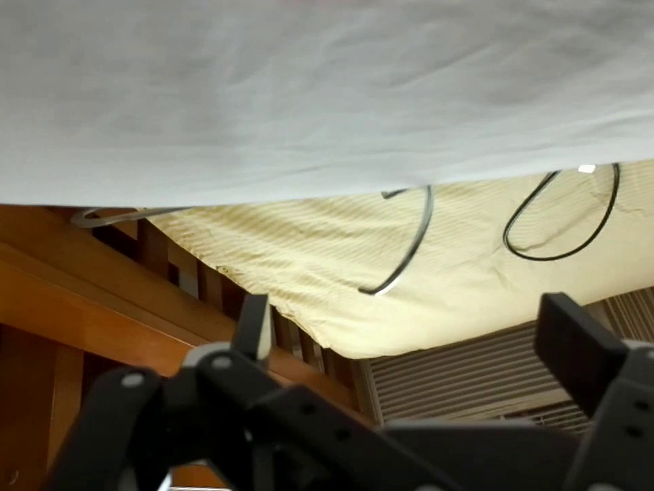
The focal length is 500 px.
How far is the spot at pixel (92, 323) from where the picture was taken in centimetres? 34.5 centimeters
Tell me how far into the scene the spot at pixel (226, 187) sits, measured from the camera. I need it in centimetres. 13.6 centimeters
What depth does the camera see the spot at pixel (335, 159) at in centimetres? 12.7 centimeters
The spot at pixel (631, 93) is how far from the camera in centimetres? 11.8 centimeters
